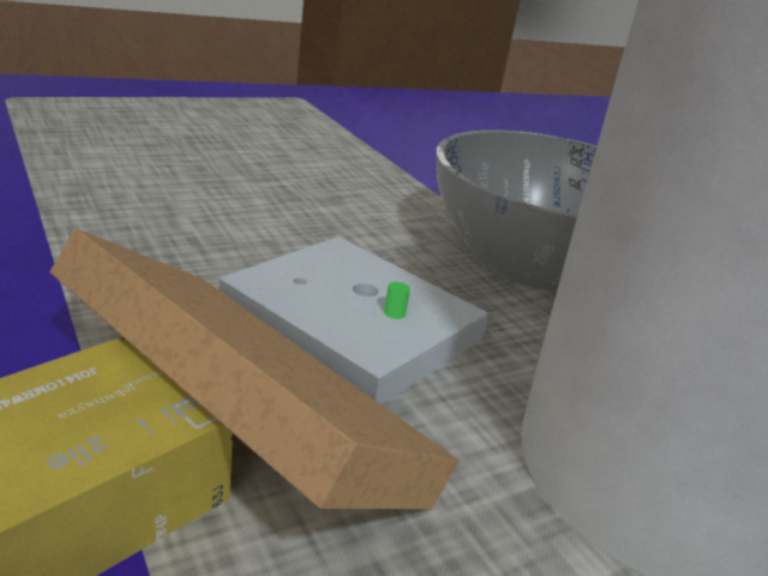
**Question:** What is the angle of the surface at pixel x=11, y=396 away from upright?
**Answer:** approx. 90 degrees

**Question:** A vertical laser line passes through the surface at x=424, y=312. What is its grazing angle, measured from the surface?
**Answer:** approx. 90 degrees

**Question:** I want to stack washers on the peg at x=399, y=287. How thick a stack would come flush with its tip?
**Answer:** approx. 14 mm

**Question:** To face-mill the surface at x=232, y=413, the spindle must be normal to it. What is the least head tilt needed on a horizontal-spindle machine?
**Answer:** approx. 34 degrees

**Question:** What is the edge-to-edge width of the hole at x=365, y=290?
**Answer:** approx. 13 mm

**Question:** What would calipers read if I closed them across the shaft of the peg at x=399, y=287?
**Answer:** approx. 11 mm

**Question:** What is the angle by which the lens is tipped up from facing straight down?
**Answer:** approx. 61 degrees

